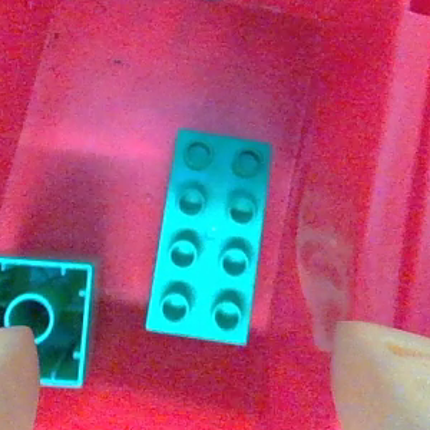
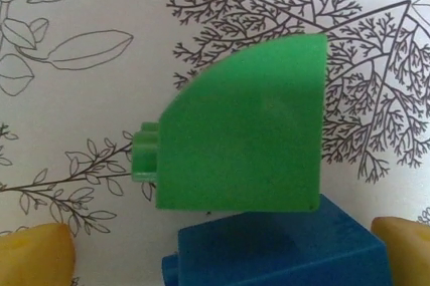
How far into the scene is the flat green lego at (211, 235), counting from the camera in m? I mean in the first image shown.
0.176
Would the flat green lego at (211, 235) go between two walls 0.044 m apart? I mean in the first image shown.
Yep.
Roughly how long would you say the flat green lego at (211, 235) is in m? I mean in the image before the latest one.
0.064
